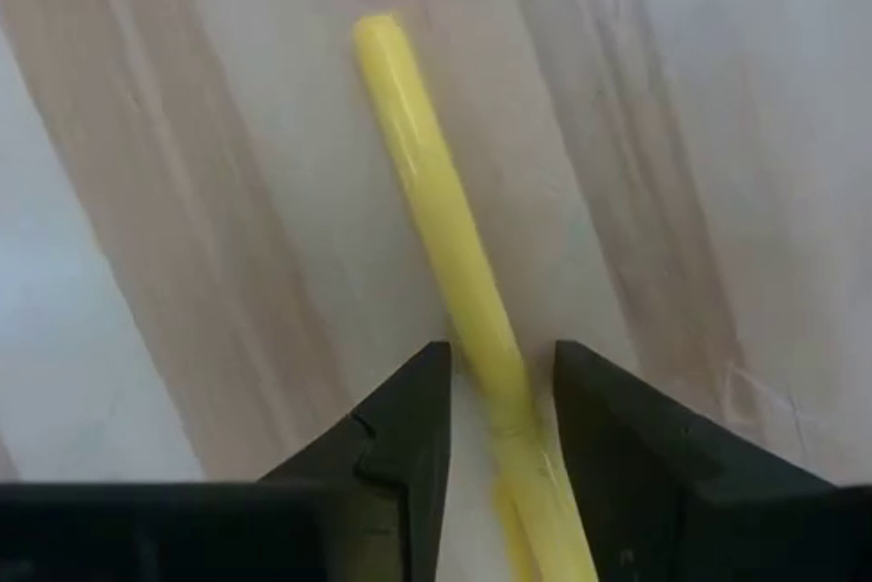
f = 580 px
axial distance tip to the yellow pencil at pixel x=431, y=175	0.5 cm
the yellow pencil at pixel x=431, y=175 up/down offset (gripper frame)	3.5 cm up
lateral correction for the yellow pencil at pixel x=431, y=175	Left
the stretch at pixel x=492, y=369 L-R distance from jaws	0.2 cm to the left
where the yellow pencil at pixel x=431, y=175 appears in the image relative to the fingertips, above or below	Above
